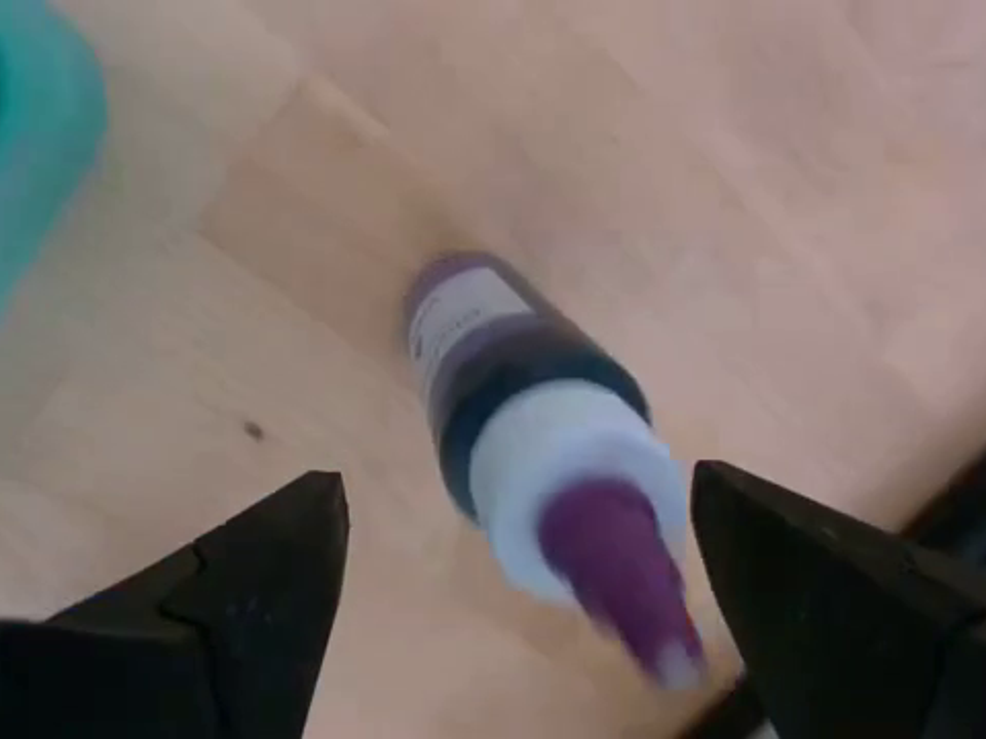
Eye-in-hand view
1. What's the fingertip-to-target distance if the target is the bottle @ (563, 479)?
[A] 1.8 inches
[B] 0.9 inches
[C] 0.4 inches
B
